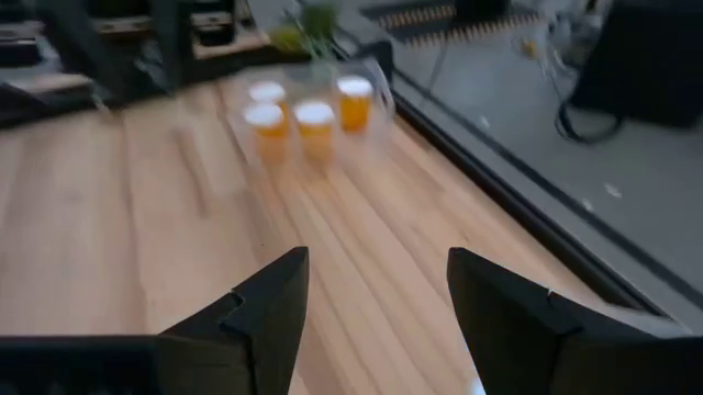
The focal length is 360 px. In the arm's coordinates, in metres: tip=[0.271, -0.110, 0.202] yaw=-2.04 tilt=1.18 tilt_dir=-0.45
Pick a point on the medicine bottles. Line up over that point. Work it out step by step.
Medicine bottles: at (315, 123)
Going straight down, the gripper lands: below the picture
Error right in the picture ≈ -0.056 m
Error up in the picture ≈ 0.306 m
Picture right, in the arm's axes = (cos(yaw), sin(yaw)) = (cos(-2.04), sin(-2.04)) = (-0.452, -0.892)
Picture up, in the arm's axes = (-sin(yaw), cos(yaw)) = (0.892, -0.452)
Move = error right * picture right + error up * picture up = -0.056 * (-0.452, -0.892) + 0.306 * (0.892, -0.452) = (0.298, -0.088) m
Target = tip + move = (0.271, -0.110) + (0.298, -0.088) = (0.569, -0.198) m
Distance to move = sqrt(0.298^2 + (-0.088)^2) = 0.311 m
Lined up already (within 0.02 m)? 0.311 >= 0.02, so no
